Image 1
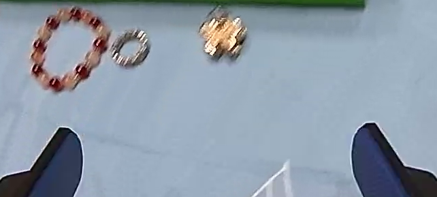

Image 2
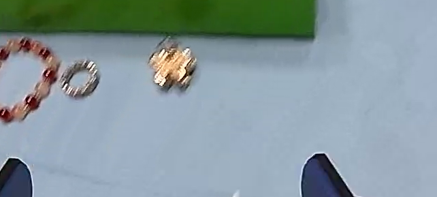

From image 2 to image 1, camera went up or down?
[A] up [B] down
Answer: [B] down
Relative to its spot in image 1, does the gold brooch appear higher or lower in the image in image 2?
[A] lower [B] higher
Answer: [A] lower
